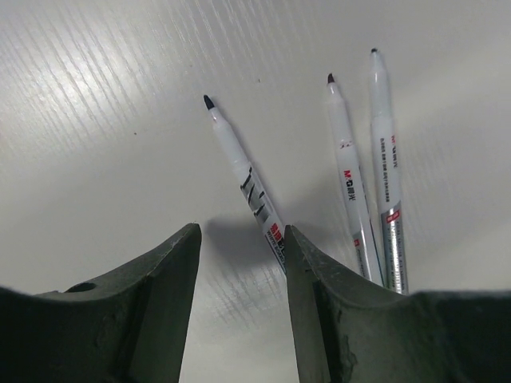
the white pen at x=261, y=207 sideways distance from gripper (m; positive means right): 0.002
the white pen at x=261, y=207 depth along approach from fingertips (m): 0.013
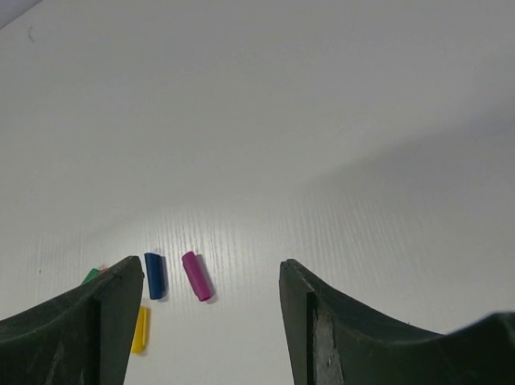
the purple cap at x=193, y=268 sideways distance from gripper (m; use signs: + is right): -0.023
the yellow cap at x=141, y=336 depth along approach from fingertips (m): 0.041
